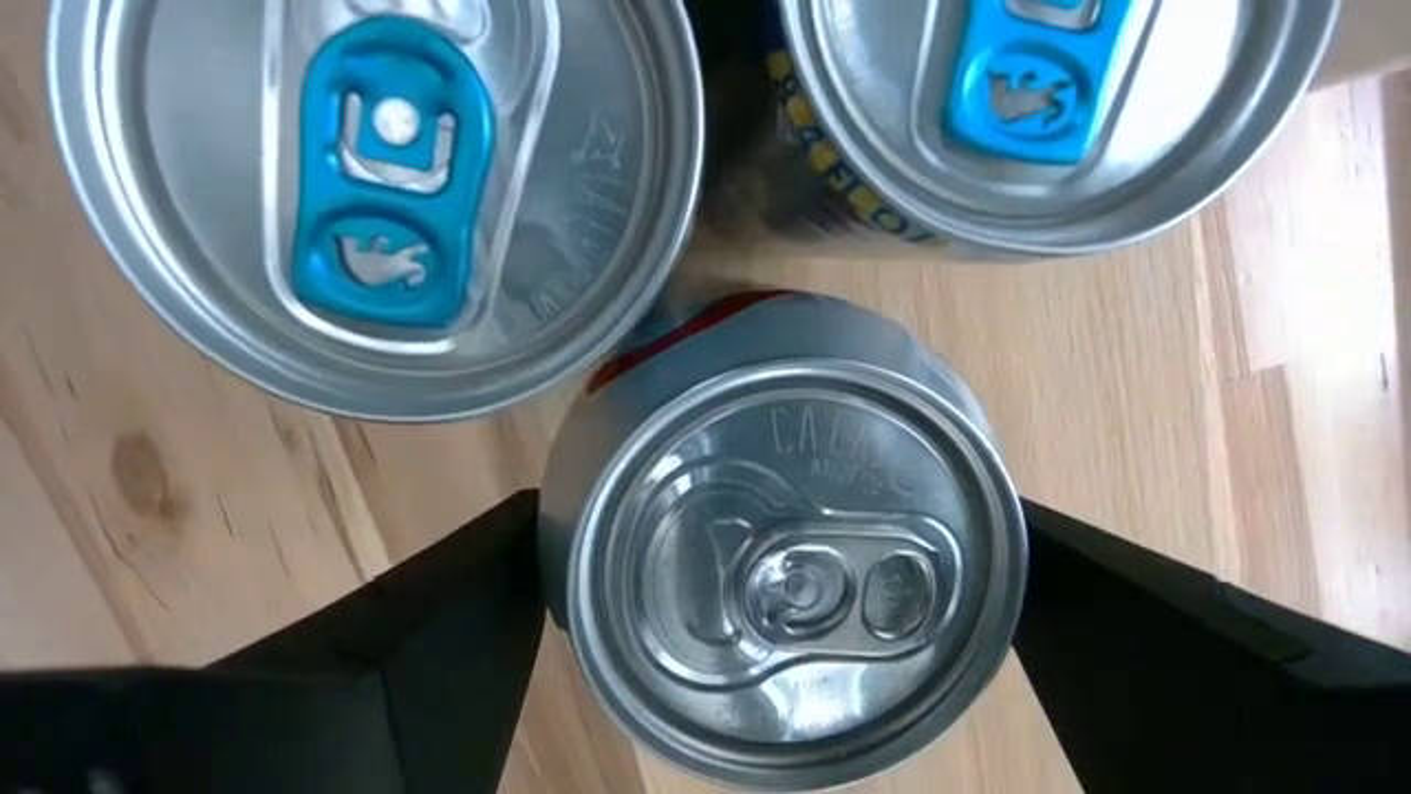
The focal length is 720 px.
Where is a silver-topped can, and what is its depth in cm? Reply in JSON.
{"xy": [1026, 129], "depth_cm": 6.5}
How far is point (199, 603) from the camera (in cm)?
24.5
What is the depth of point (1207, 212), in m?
0.25
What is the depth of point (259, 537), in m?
0.24
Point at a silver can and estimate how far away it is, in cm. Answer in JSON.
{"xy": [785, 548], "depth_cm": 8.4}
